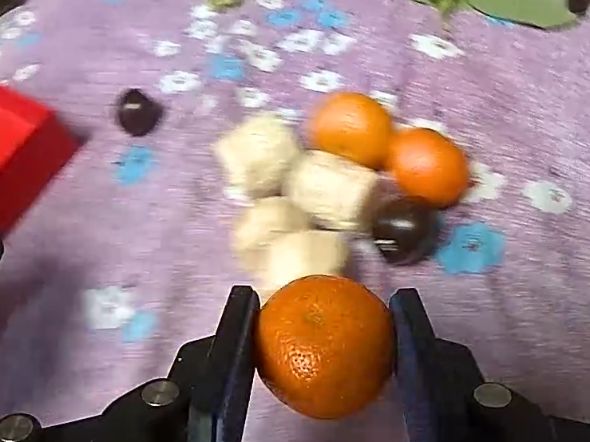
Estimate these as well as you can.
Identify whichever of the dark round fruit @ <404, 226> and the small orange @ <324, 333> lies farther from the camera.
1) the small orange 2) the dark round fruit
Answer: 2) the dark round fruit
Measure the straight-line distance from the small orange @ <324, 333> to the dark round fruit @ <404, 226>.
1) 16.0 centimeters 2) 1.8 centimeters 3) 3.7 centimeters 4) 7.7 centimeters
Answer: 4) 7.7 centimeters
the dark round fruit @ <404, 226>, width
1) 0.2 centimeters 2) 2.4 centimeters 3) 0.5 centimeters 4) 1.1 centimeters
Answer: 2) 2.4 centimeters
